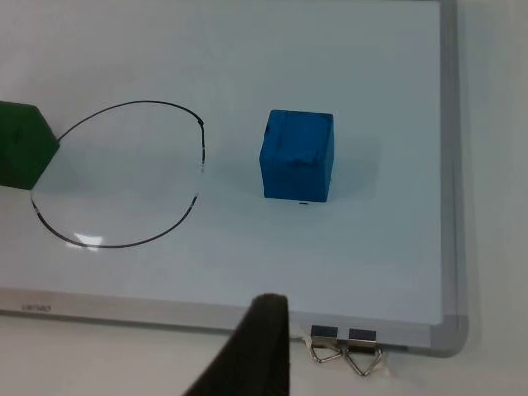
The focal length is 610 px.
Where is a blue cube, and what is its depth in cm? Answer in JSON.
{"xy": [298, 144], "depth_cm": 43.6}
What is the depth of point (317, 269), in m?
0.426
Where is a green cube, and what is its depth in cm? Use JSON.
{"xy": [26, 141], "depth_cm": 47.3}
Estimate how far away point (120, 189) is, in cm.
48.6
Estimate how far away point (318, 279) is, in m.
0.421
